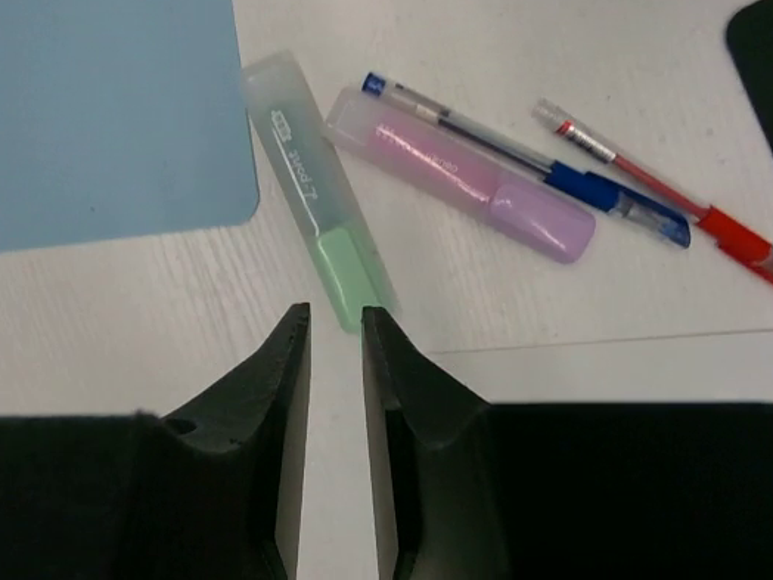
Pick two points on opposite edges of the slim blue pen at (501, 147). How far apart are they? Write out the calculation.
Real size ≈ 14.7 cm
Edges: (363, 84), (689, 233)
Size in the image = √((689 - 363)² + (233 - 84)²) = 358 px
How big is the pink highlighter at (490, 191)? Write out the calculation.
Real size ≈ 11.5 cm
Edges: (332, 108), (588, 243)
Size in the image = √((588 - 332)² + (243 - 108)²) = 289 px
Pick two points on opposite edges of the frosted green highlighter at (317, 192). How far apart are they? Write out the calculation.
Real size ≈ 2.5 cm
Edges: (290, 204), (347, 180)
Size in the image = √((347 - 290)² + (204 - 180)²) = 62 px
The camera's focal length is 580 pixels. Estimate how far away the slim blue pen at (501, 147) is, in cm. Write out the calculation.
Depth = focal length × real size / size in the image = 580 × 14.7 / 358 = 23.8 cm
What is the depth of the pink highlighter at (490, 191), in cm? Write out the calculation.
Depth = focal length × real size / size in the image = 580 × 11.5 / 289 = 23.1 cm
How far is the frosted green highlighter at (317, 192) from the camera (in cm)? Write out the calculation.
Depth = focal length × real size / size in the image = 580 × 2.5 / 62 = 23.4 cm
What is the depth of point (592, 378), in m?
0.25
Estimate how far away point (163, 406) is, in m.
0.26
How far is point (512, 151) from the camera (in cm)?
23.8
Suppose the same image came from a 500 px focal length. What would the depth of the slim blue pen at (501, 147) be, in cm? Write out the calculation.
Depth = focal length × real size / size in the image = 500 × 14.7 / 358 = 20.5 cm
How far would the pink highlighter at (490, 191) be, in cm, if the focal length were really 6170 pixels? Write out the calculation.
Depth = focal length × real size / size in the image = 6170 × 11.5 / 289 = 245.5 cm
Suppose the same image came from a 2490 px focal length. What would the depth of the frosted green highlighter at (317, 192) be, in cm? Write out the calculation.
Depth = focal length × real size / size in the image = 2490 × 2.5 / 62 = 100.4 cm
